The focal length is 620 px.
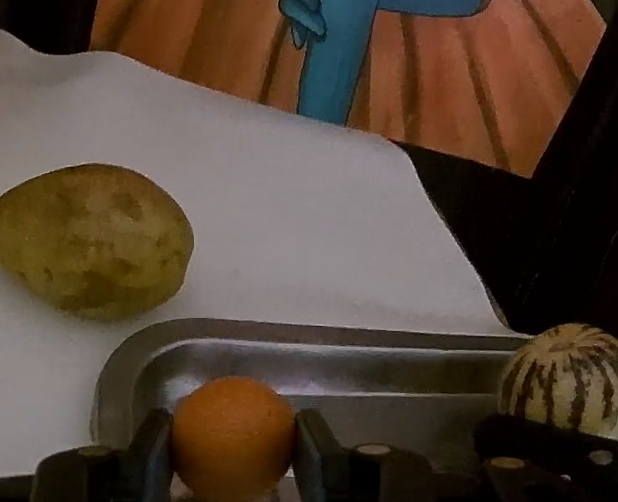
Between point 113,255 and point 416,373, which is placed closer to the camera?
point 113,255

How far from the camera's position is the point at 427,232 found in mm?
360

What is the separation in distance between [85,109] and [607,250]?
0.717 metres

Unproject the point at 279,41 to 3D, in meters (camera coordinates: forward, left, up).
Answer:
(0.647, 0.028, 0.228)

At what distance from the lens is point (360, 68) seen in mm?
680

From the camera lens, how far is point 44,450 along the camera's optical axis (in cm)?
15.6

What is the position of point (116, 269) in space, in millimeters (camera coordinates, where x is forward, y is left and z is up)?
(183, 59, -5)

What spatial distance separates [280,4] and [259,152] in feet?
1.072

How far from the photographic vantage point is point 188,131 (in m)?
0.360

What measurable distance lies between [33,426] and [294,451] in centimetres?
8.1

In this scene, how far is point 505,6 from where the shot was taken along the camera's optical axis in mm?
664

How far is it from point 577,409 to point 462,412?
0.060 m

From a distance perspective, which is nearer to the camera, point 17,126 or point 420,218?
point 17,126

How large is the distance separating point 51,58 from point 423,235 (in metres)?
0.273

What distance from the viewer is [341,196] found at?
356 millimetres

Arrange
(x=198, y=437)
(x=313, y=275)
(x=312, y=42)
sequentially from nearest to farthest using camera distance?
(x=198, y=437) → (x=313, y=275) → (x=312, y=42)

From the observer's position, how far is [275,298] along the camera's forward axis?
0.838ft

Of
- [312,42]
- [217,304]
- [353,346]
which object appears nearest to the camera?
[353,346]

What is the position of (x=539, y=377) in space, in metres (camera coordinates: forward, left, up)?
(0.186, -0.075, -0.040)

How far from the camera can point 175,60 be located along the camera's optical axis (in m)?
0.640

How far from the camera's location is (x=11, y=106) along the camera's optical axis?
31.3cm

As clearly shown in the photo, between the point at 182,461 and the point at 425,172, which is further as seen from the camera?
the point at 425,172

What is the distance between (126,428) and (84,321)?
2.21 inches
